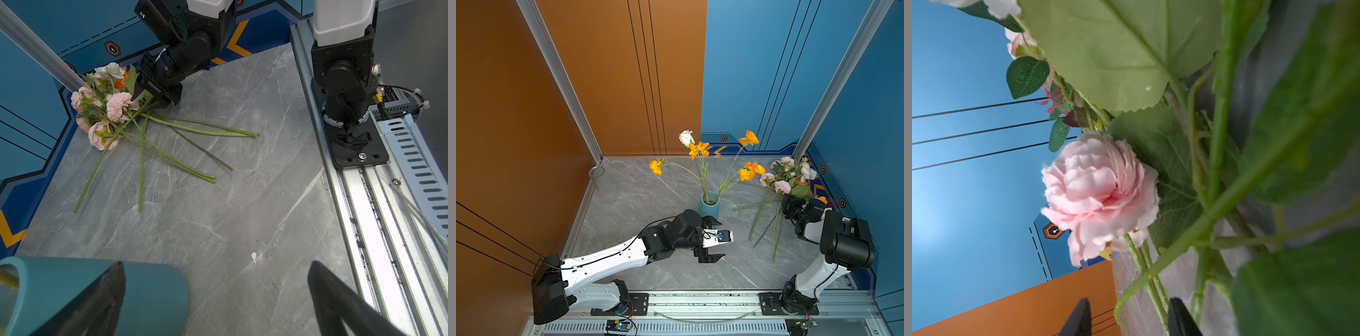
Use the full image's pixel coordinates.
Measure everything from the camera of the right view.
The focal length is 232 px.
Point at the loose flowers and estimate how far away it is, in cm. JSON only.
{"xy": [1099, 189], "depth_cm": 11.0}
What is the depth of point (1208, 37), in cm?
8.6
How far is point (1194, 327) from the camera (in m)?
0.075
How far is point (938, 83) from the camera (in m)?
0.331
